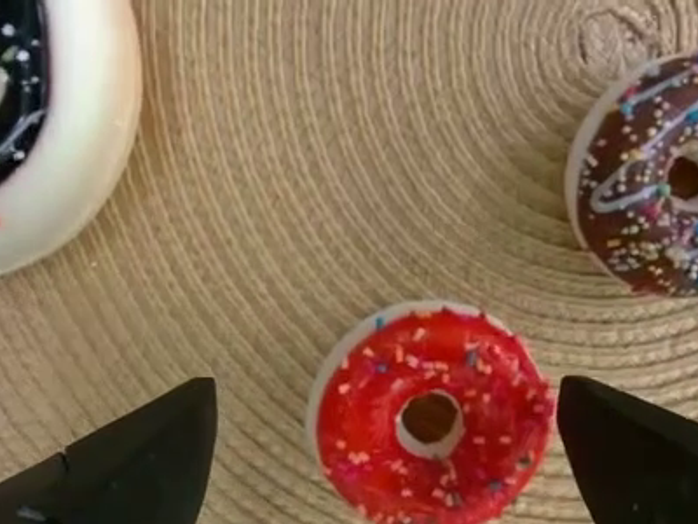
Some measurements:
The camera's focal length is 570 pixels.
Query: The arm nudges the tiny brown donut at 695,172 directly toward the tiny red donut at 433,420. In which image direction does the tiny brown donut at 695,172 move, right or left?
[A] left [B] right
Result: [A] left
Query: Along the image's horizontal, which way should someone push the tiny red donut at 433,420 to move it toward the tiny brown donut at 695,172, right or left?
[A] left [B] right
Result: [B] right
